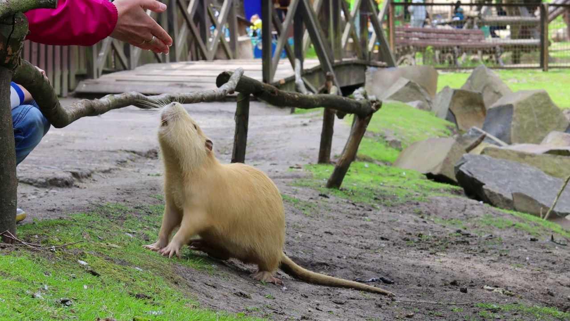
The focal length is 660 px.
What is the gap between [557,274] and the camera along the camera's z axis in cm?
508

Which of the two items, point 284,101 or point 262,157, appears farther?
point 262,157

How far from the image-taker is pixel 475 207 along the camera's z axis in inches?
285

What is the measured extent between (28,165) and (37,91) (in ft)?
11.3

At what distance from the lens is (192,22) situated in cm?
1524

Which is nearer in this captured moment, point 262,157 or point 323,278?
point 323,278

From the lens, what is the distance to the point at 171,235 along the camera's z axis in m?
3.83

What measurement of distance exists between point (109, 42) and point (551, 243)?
982cm

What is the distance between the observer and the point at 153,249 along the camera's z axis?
348 cm

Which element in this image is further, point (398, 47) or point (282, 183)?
point (398, 47)

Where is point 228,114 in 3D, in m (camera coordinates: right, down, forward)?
(-1.04, -0.84, 12.12)

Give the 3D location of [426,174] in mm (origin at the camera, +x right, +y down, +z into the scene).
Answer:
(1950, 199, 9094)

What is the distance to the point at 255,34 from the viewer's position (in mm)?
22391

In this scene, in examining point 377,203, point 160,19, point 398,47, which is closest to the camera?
point 377,203

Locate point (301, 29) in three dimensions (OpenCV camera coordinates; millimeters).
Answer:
(318, -2560, 12953)

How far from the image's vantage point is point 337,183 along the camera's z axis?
7090mm

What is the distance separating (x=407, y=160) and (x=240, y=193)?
6.27 m

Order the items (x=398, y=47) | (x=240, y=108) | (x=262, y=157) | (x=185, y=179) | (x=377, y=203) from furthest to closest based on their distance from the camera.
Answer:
1. (x=398, y=47)
2. (x=262, y=157)
3. (x=377, y=203)
4. (x=240, y=108)
5. (x=185, y=179)

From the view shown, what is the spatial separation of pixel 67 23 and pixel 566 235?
18.6 feet

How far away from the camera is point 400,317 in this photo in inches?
138

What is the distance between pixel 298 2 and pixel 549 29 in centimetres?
2011

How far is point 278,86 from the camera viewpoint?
1261 cm

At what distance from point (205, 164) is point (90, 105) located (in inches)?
28.4
